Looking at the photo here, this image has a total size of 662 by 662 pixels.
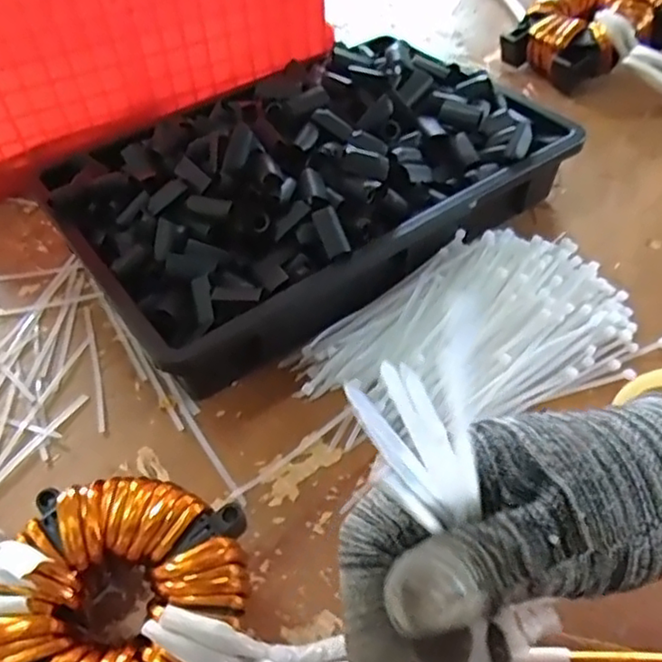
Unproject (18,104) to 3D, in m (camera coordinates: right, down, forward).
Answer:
(-0.253, -0.183, 0.521)

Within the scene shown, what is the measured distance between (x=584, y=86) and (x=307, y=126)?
336 millimetres

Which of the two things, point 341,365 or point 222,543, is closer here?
point 222,543

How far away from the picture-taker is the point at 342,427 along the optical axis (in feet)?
1.323

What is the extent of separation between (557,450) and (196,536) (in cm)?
18.7

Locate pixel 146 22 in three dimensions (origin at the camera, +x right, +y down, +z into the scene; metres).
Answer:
(-0.148, -0.248, 0.518)

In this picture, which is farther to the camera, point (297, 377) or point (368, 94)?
point (368, 94)

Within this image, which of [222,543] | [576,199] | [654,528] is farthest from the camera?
[576,199]

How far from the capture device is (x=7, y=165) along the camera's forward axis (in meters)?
0.551

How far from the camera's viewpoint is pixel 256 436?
405mm

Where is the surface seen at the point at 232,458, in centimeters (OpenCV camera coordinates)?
(-6.0, 7.8, 39.6)

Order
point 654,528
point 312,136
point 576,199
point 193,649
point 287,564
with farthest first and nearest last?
point 576,199, point 312,136, point 287,564, point 193,649, point 654,528

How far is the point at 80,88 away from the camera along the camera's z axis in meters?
0.533

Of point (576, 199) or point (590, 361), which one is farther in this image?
point (576, 199)

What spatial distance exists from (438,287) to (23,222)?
14.13 inches

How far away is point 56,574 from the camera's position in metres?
0.291

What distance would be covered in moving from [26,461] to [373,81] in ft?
1.214

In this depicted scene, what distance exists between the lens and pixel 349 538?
19.0cm

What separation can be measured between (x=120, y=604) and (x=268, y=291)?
194 millimetres

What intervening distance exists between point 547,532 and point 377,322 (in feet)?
0.891

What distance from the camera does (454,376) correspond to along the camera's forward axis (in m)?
0.408

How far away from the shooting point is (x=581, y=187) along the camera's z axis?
1.819ft

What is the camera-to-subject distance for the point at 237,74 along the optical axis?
0.586m
